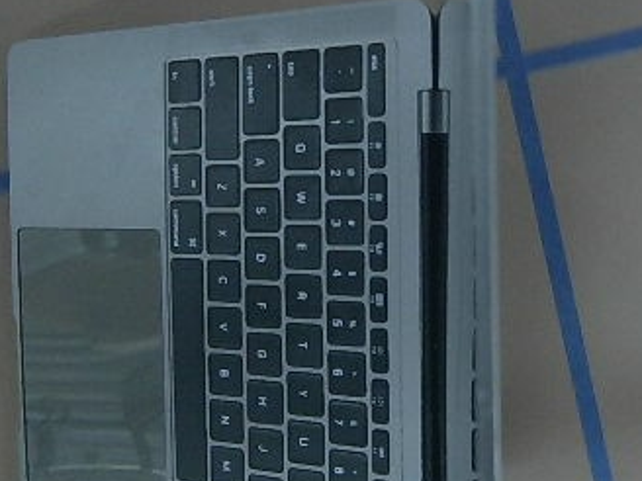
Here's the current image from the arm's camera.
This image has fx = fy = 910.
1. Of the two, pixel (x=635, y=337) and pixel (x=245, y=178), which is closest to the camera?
Pixel (x=245, y=178).
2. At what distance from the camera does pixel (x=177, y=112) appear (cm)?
37.0 centimeters.
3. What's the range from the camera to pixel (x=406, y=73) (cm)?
32.4 centimeters.
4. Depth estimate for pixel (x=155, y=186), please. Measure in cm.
37.7 centimeters.
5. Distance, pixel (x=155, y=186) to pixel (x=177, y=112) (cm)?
3.2 centimeters.
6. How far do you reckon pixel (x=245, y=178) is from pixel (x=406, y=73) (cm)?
7.8 centimeters.
